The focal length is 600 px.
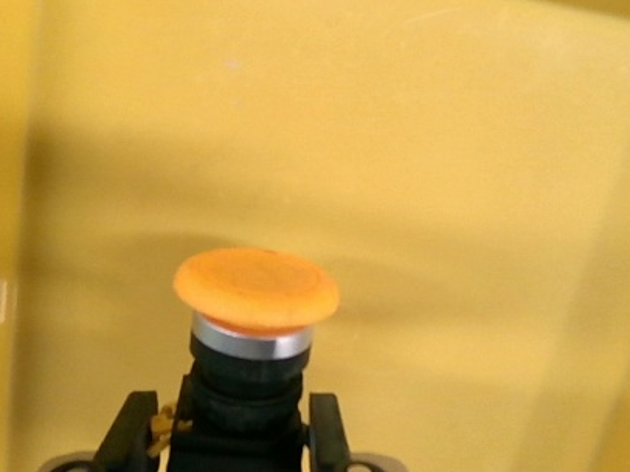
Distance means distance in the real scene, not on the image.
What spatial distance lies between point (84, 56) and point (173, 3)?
3.1 centimetres

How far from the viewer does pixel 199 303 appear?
0.134 metres

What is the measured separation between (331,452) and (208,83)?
0.362 feet

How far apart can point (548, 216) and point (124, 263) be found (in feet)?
0.459

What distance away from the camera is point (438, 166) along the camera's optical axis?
0.195 meters

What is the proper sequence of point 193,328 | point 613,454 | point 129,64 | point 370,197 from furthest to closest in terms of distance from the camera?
point 613,454 > point 370,197 > point 129,64 > point 193,328

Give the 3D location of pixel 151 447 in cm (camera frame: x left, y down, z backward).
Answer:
(4.1, 5.3, -14.8)

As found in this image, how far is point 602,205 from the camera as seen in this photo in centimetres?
20.6

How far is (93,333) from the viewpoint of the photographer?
19.7 cm

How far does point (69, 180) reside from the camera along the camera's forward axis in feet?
0.594

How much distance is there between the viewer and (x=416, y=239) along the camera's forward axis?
0.661ft

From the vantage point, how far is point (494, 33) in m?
0.185

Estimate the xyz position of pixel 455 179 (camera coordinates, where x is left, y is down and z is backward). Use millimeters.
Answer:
(-44, -18, -197)

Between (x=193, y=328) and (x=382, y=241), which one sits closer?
(x=193, y=328)

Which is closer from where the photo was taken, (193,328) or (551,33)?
(193,328)

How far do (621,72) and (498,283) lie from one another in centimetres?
7.6

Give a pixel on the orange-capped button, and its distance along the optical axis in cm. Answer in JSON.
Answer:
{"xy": [255, 289], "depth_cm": 13.9}

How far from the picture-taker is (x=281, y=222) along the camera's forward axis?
194 mm
